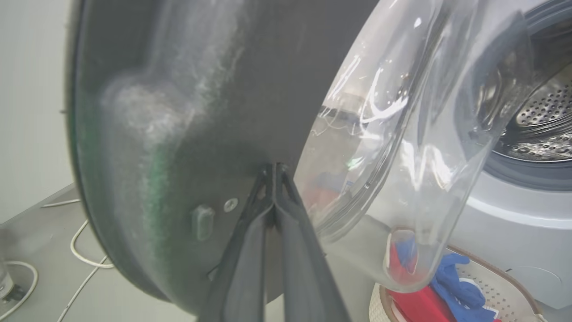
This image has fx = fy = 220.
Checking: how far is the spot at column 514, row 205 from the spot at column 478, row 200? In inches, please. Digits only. 2.5
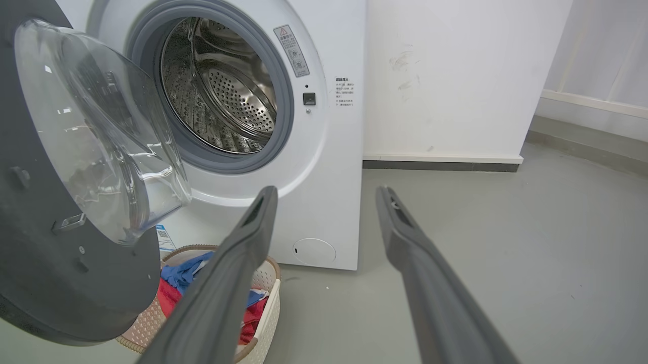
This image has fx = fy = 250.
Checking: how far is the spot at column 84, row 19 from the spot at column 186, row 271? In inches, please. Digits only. 19.9
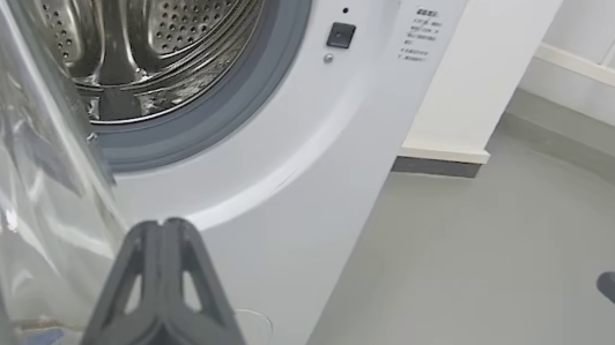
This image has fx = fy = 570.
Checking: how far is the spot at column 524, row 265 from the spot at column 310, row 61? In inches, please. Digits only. 34.5
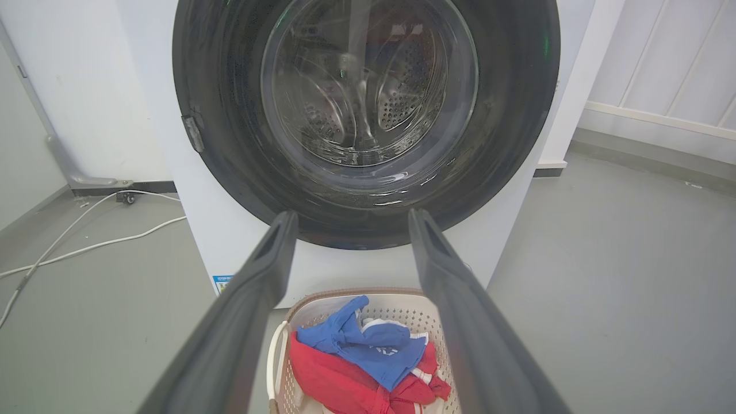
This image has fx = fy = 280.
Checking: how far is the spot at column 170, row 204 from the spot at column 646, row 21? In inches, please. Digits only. 90.5
